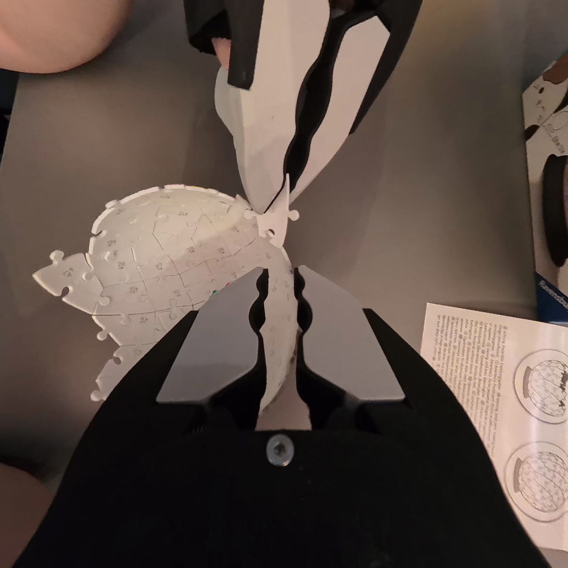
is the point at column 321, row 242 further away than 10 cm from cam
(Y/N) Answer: Y
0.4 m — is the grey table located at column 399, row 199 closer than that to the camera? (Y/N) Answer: Y
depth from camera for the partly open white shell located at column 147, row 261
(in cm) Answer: 16.1 cm
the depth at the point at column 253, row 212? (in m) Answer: 0.135 m
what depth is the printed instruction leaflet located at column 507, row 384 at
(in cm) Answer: 17.5 cm
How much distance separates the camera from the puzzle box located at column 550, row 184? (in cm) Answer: 17.4 cm
